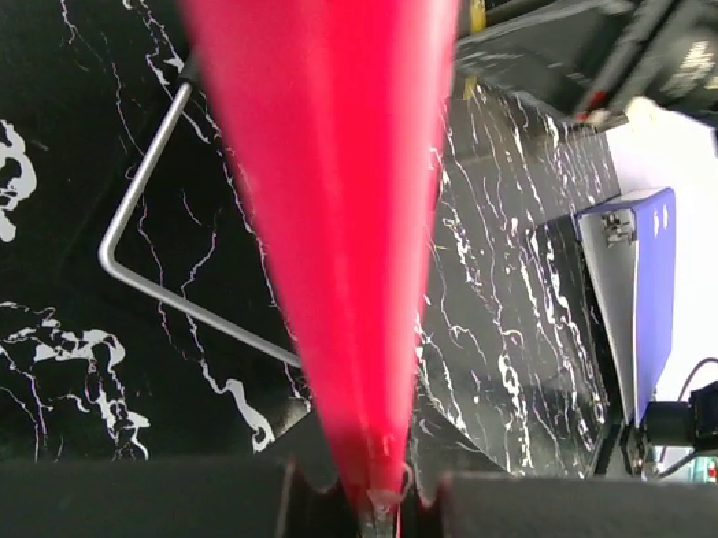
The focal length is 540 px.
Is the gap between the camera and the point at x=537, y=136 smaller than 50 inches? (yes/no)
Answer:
yes
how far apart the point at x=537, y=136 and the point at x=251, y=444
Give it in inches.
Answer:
approx. 18.7 inches
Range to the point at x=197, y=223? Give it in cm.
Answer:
approx. 24.2 centimeters
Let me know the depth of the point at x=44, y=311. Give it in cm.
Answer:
approx. 19.0 centimeters
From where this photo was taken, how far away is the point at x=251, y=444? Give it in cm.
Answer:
approx. 24.5 centimeters
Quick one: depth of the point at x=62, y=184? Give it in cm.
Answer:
approx. 20.1 centimeters
